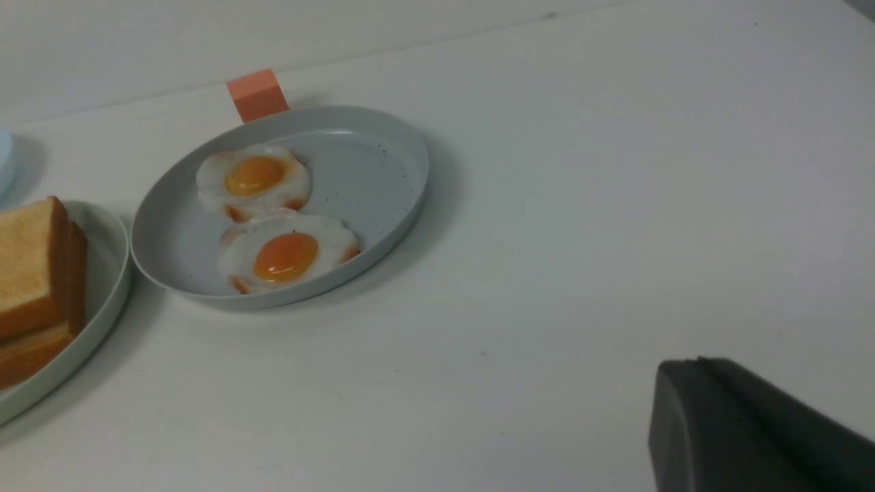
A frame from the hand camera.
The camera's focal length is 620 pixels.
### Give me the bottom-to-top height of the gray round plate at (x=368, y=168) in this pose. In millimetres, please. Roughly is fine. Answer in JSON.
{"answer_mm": 17}

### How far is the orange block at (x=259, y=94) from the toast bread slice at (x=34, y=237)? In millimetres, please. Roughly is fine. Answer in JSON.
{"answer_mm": 176}

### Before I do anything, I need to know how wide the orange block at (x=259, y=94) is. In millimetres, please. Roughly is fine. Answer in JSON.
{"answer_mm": 34}

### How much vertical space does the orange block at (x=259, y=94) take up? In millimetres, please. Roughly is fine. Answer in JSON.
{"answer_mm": 35}

